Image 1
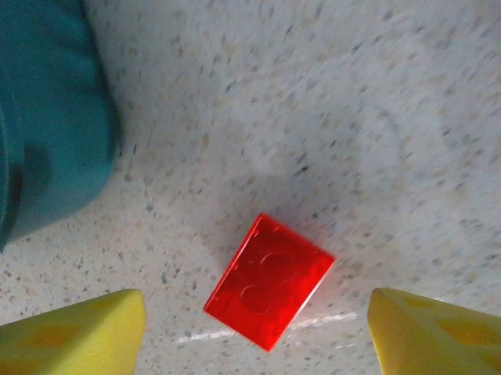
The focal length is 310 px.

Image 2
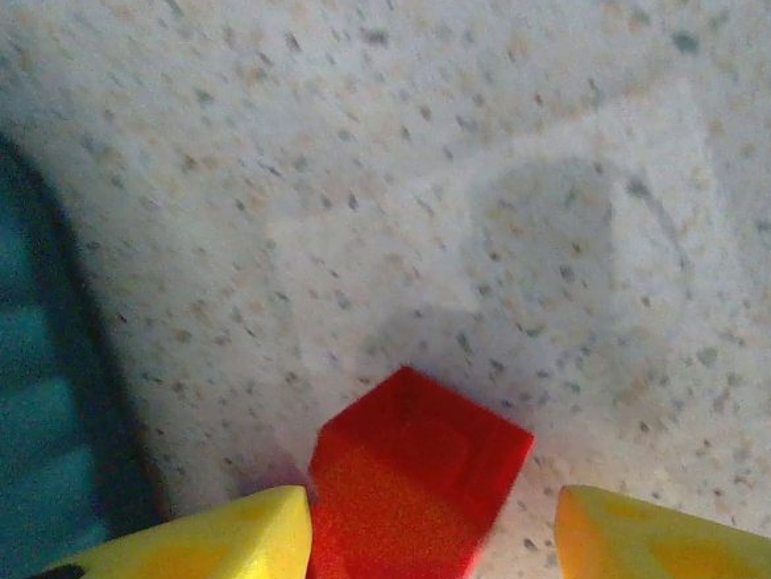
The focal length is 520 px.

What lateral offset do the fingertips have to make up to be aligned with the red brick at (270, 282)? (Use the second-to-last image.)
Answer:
right 6 mm
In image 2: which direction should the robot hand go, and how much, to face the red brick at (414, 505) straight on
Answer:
left 3 mm / up 7 mm
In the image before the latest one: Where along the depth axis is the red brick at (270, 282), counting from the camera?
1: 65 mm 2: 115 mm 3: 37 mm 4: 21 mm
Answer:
2
